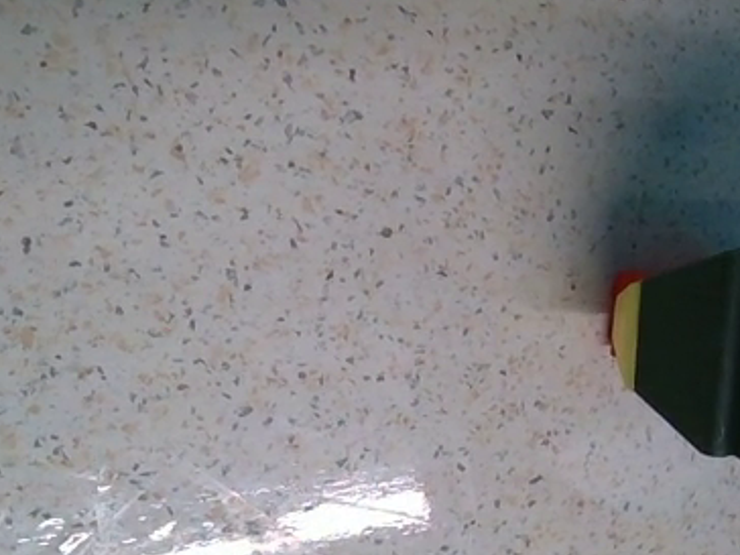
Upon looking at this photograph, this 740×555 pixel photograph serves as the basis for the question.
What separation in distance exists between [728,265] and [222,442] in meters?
0.152

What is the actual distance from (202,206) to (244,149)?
2.0 centimetres

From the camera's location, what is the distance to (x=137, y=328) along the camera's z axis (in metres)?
0.222

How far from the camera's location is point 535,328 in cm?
27.9

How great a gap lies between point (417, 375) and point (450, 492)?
0.046m

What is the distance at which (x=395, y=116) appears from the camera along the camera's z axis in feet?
0.815

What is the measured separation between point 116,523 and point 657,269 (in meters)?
0.211

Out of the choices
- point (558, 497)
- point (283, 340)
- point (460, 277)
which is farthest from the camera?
point (558, 497)

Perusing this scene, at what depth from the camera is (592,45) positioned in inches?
10.86

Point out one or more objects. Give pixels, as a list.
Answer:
- red lego [625, 281]

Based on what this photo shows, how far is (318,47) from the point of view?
0.236 m

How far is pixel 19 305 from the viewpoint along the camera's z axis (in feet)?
0.687

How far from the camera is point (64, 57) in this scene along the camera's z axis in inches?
8.21

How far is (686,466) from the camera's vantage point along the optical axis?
1.043 feet

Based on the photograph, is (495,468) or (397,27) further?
(495,468)

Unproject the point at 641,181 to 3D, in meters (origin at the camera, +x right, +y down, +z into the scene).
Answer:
(0.099, -0.035, 0.291)

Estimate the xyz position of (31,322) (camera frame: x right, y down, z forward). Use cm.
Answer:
(-9.0, 1.2, 21.1)
